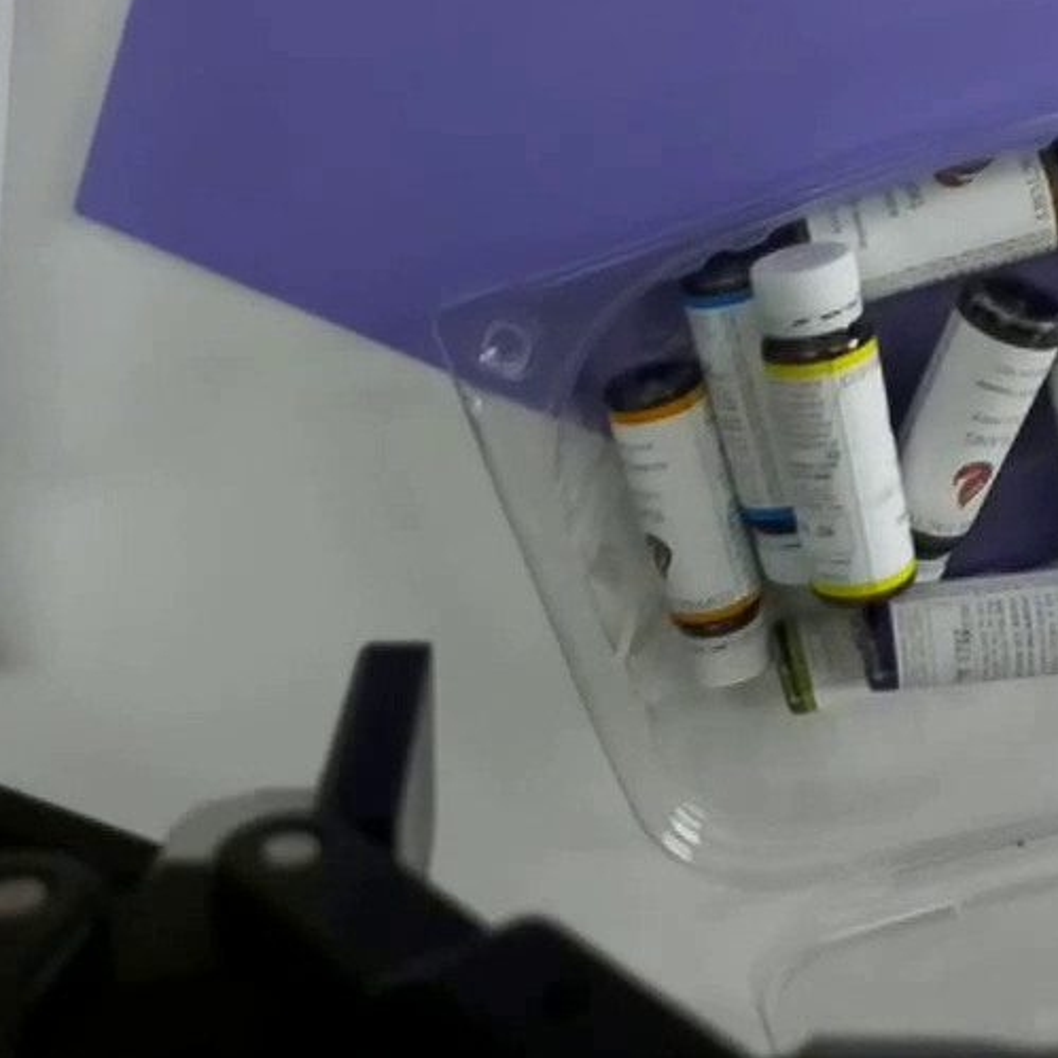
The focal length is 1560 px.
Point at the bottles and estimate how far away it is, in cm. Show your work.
Location: (838, 461)
Endpoints: (792, 246), (864, 602)
Span in pixels = √((864 - 792)² + (602 - 246)²) = 363 px
Real span ≈ 7.9 cm
Distance = focal length × real span / span in pixels = 1560 × 7.9 / 363 = 34.0 cm
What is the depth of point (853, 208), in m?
0.333
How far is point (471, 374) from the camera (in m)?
0.373
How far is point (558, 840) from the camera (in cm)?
42.6
